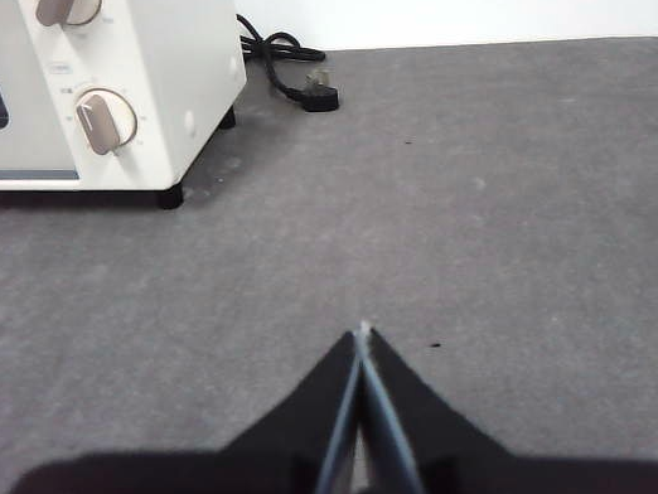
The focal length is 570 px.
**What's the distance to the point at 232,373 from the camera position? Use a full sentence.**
The depth of the point at 232,373 is 286 mm.

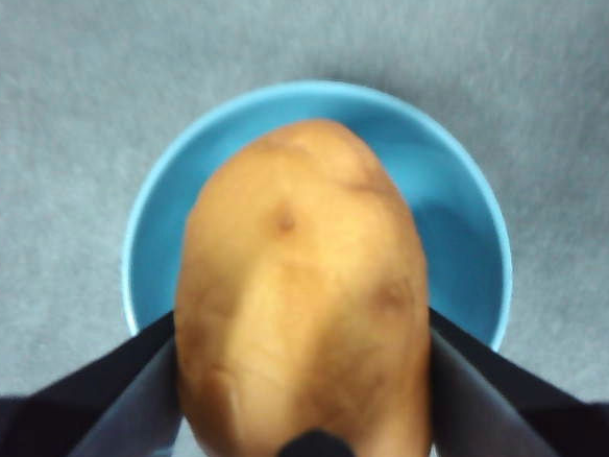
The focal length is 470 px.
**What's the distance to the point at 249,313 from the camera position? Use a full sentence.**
The depth of the point at 249,313 is 84 mm.

